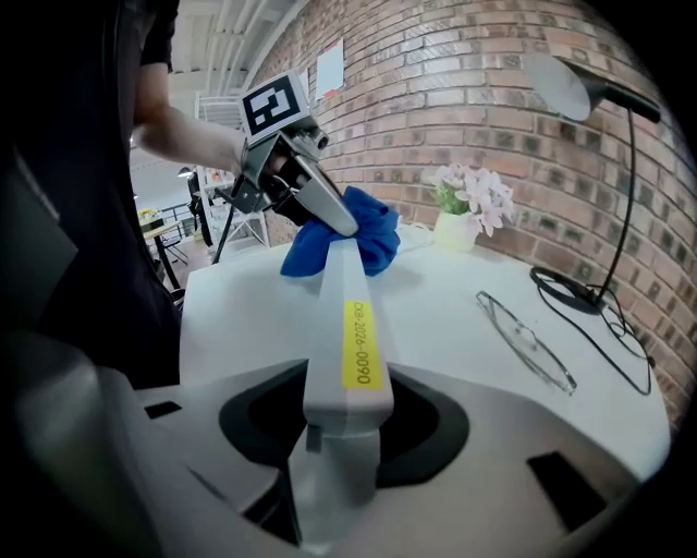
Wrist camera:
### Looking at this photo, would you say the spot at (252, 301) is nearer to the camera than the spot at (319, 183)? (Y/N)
N.

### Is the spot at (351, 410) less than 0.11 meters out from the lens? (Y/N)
Y.

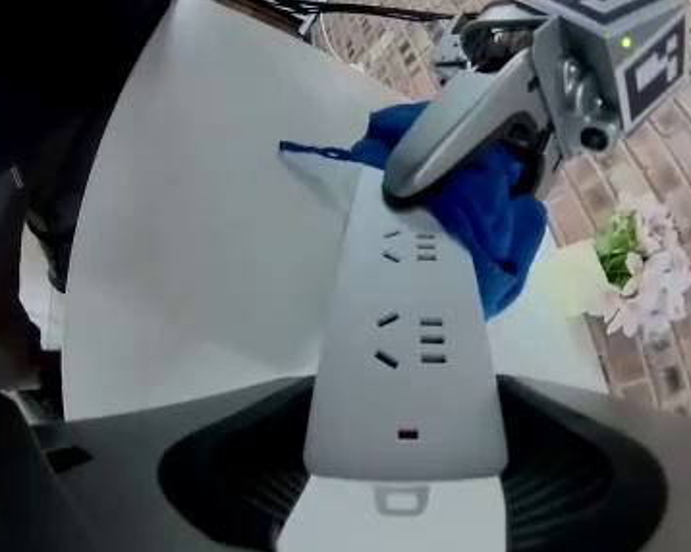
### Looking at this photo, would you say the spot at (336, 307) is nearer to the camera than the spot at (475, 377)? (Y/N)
N.

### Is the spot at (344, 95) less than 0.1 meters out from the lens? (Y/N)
N.

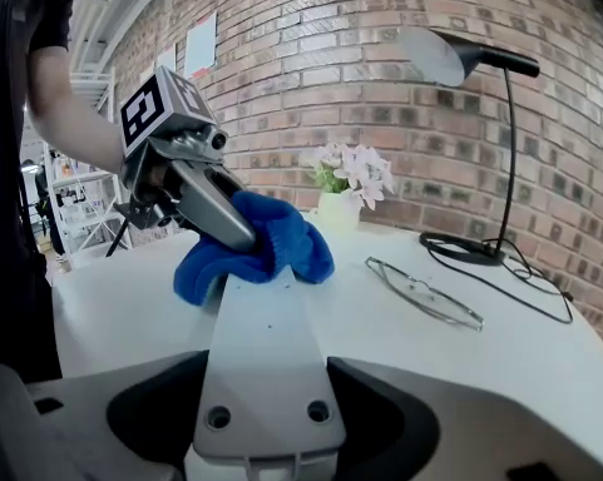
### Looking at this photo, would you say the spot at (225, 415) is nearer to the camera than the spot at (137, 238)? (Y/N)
Y.

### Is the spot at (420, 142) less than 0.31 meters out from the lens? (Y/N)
N.

